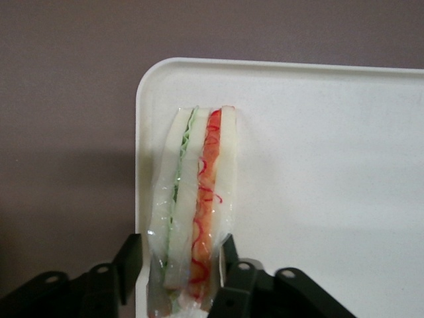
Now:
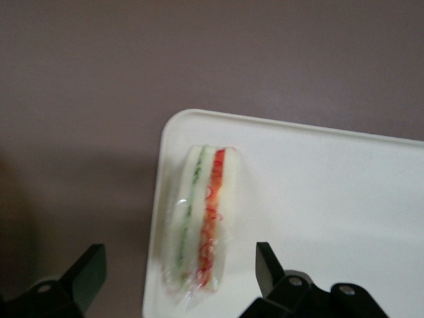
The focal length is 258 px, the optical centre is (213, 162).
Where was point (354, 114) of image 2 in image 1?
[394, 44]
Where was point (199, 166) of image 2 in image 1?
[187, 134]
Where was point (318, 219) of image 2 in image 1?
[353, 192]
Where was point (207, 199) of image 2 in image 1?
[199, 175]
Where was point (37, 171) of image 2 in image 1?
out of view
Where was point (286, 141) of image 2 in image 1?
[303, 91]
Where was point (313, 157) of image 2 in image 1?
[340, 109]
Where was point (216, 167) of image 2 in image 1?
[210, 134]
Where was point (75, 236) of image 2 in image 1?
[39, 242]
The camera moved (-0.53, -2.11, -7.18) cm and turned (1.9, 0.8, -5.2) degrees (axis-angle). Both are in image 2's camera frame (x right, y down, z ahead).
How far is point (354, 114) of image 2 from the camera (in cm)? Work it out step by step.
Same point in image 1: (394, 44)
Lens distortion: small
Without the rotation = (394, 44) rotated by (-1.9, -0.8, 5.2) degrees = (396, 71)
Parallax in y = 71 - 114 = -43 px
Pixels from centre = 71 - 162 = -91 px
Depth = (focal length · move down - pixels from centre · move ahead) / parallax = (258 · (-2.11) - (-91) · (-7.18)) / (-43) = (-544.38 - 653.38) / (-43) = -1197.76 / (-43) = 27.9 cm
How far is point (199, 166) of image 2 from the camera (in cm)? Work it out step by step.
Same point in image 1: (187, 134)
Lens distortion: small
Without the rotation = (187, 134) rotated by (-1.9, -0.8, 5.2) degrees = (186, 140)
Parallax in y = 140 - 166 = -26 px
Pixels from centre = 140 - 162 = -22 px
Depth = (focal length · move down - pixels from centre · move ahead) / parallax = (258 · (-2.11) - (-22) · (-7.18)) / (-26) = (-544.38 - 157.96) / (-26) = -702.34 / (-26) = 27.0 cm
